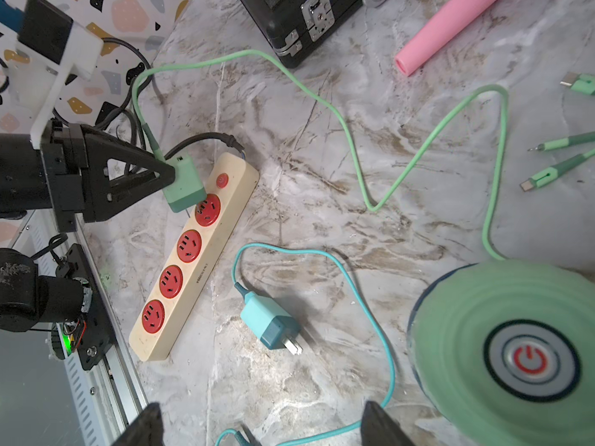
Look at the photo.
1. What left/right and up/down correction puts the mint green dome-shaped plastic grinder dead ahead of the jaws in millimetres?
Right: 106 mm, then up: 1 mm
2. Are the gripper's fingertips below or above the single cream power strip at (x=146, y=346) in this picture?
Below
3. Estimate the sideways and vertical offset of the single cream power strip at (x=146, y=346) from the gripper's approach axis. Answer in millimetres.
Left: 138 mm, then down: 153 mm
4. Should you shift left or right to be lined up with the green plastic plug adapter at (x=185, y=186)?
Left
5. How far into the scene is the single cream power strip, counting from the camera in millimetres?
Roughly 337 mm
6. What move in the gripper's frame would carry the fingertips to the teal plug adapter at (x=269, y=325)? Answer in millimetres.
Right: 4 mm, then down: 74 mm, then forward: 134 mm
